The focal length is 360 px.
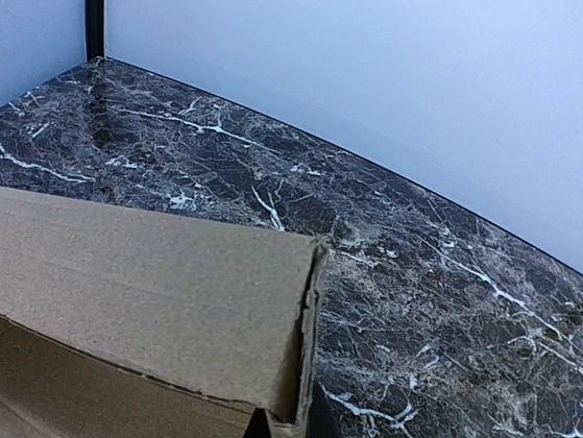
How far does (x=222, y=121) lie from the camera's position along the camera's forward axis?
537 millimetres

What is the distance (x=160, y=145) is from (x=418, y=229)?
0.377m

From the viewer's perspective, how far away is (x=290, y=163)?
50.6 cm

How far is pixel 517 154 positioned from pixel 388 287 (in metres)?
0.314

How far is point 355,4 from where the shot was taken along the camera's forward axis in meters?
0.444

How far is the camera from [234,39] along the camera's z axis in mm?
544

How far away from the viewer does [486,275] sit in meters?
0.447

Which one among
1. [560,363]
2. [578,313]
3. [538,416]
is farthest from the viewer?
[578,313]

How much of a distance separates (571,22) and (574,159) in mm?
214

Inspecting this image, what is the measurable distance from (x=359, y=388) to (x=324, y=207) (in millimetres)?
234

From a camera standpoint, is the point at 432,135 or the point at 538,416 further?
the point at 432,135

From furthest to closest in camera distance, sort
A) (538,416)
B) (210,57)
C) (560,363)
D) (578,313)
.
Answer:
(210,57) → (578,313) → (560,363) → (538,416)

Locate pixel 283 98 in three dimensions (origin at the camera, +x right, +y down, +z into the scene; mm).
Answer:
(-14, -203, 580)

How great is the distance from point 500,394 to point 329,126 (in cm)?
46.9

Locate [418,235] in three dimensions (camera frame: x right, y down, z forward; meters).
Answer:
(0.174, 0.022, 0.468)

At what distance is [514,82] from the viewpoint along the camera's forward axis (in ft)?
1.374

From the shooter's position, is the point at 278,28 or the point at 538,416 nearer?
the point at 538,416

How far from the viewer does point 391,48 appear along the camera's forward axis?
46.5cm

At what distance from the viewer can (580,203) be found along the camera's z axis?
0.472 meters

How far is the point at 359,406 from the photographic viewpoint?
0.954 ft

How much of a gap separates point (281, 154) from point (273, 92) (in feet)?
0.463

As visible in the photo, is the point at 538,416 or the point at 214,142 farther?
the point at 214,142

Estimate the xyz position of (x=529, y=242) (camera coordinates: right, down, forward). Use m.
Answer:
(0.433, 0.044, 0.552)
